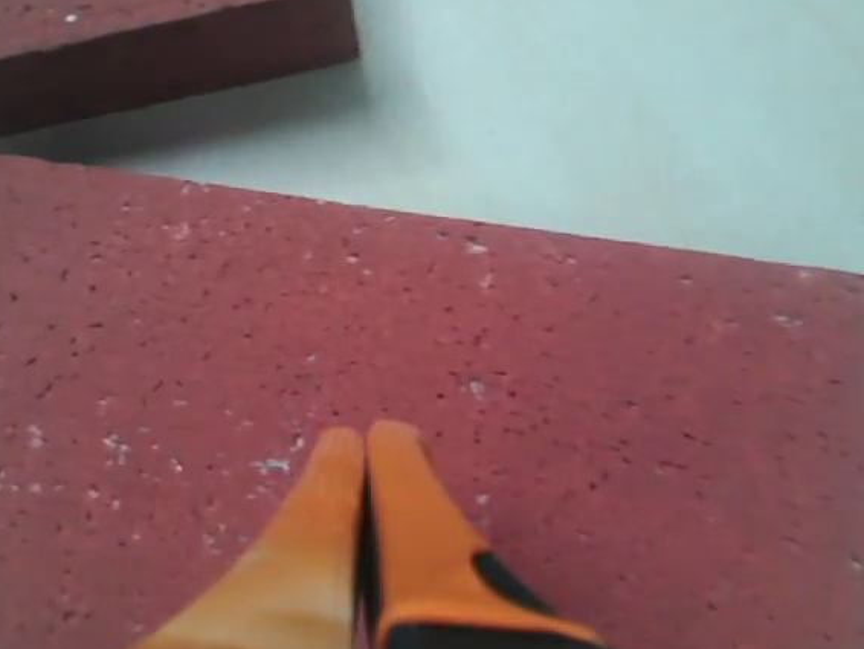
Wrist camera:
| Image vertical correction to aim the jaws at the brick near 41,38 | up |
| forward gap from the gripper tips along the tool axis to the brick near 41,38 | 10.4 cm |
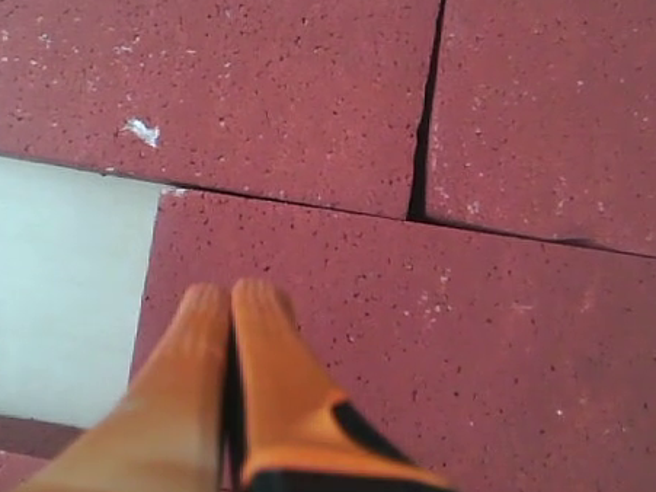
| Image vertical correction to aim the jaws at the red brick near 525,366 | down |
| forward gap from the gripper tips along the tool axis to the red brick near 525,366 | 14.1 cm |
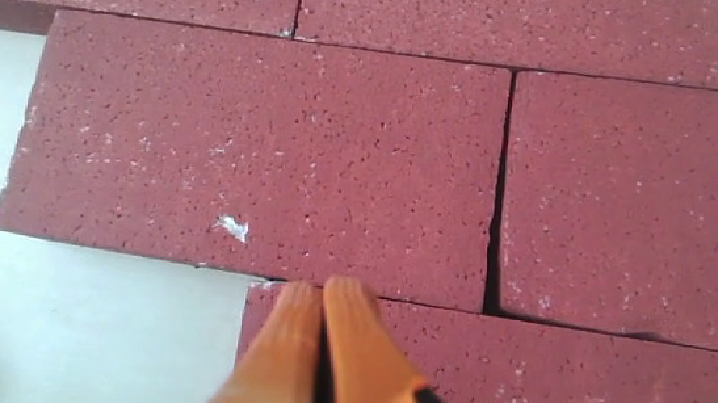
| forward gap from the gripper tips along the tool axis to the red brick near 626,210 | 16.5 cm |
